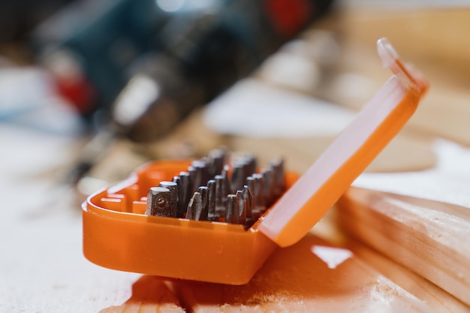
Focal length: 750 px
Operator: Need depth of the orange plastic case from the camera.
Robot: 206 mm
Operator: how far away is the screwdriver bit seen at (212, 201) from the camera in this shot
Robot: 219 mm
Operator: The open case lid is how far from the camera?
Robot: 209 mm
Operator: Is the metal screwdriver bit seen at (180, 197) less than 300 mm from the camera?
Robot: yes
